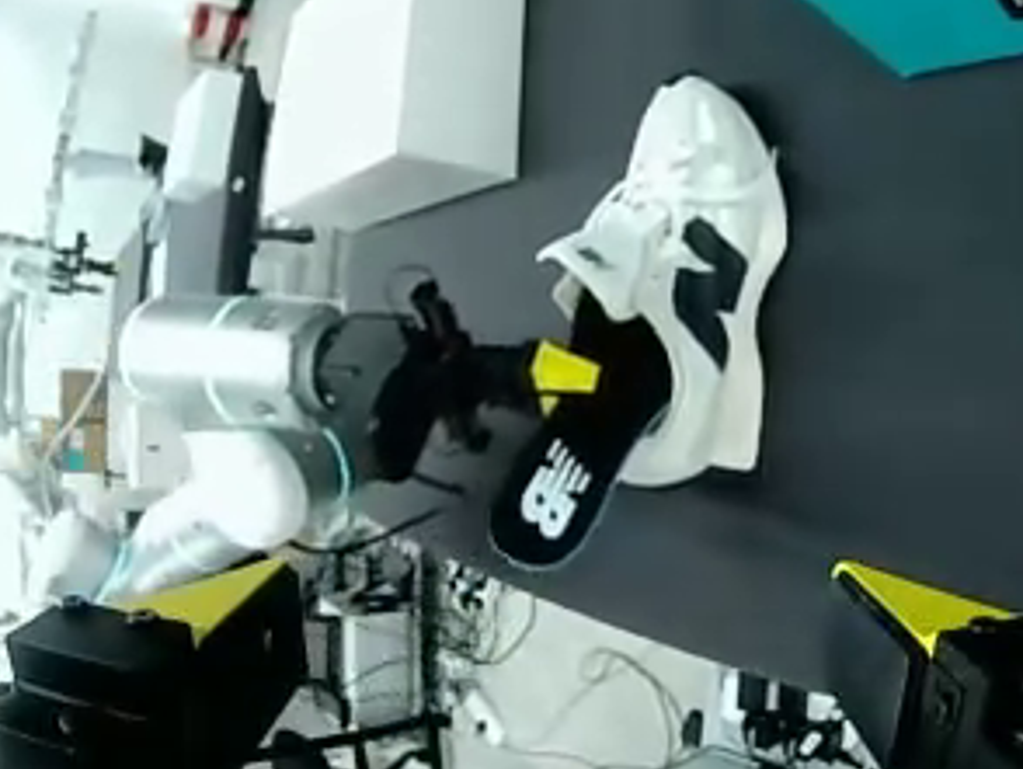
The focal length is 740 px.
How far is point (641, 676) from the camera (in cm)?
152.3
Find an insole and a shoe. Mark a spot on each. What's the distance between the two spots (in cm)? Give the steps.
Insole: at (551, 495), depth ≈ 39.9 cm
Shoe: at (683, 241), depth ≈ 46.8 cm
Difference in the image plane ≈ 16.9 cm
Depth difference = 46.8 - 39.9 = 6.9 cm
Total distance = √(difference in the image plane² + depth difference²) = √(16.9² + 6.9²) = 18.3 cm
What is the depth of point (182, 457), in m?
3.468
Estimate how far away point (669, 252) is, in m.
0.463
